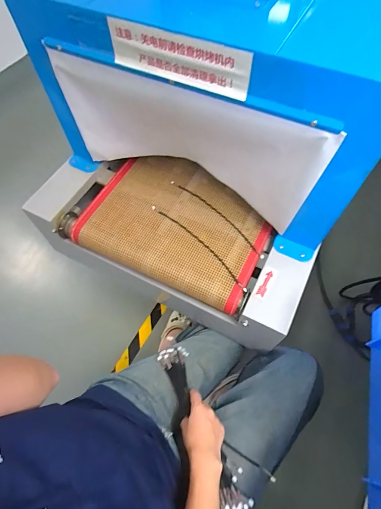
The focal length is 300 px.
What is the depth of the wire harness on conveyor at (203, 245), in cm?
63.1
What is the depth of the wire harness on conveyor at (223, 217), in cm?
66.7
